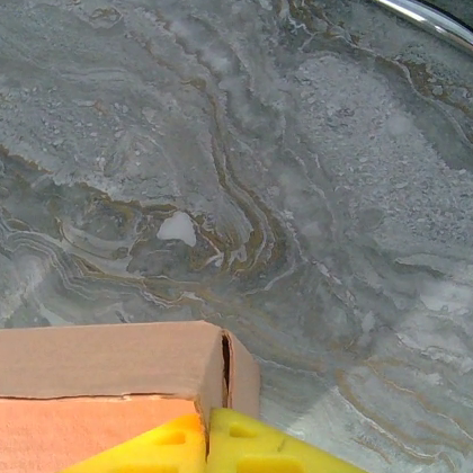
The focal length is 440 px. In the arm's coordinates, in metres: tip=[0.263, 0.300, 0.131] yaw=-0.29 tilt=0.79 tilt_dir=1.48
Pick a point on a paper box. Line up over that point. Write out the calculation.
Paper box: pixel (32, 382)
Where the gripper would land: (256, 426)
Offset right in the picture ≈ -0.043 m
Offset up in the picture ≈ 0.012 m
Picture right, in the arm's axes = (cos(yaw), sin(yaw)) = (cos(-0.29), sin(-0.29)) = (0.958, -0.286)
Picture up, in the arm's axes = (-sin(yaw), cos(yaw)) = (0.286, 0.958)
Move = offset right * picture right + offset up * picture up = -0.043 * (0.958, -0.286) + 0.012 * (0.286, 0.958) = (-0.038, 0.024) m
Goal = tip + move = (0.263, 0.300) + (-0.038, 0.024) = (0.225, 0.324) m
Distance to move = sqrt((-0.038)^2 + 0.024^2) = 0.045 m
Lined up before moving (within 0.02 m)? 0.045 >= 0.02, so no
